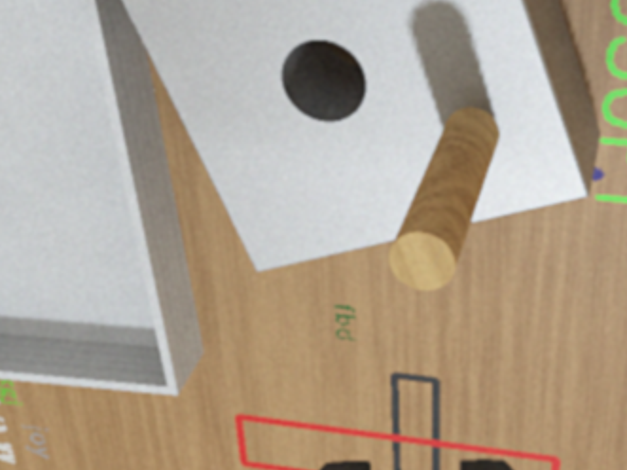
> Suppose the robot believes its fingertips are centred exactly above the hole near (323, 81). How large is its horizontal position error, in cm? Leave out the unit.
4
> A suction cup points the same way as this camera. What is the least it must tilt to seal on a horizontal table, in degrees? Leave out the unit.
35
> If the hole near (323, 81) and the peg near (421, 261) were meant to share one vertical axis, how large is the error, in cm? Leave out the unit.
3
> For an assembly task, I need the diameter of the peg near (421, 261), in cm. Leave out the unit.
1
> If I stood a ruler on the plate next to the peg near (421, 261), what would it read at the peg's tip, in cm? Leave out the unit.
4
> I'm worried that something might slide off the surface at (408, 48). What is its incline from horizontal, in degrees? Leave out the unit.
0
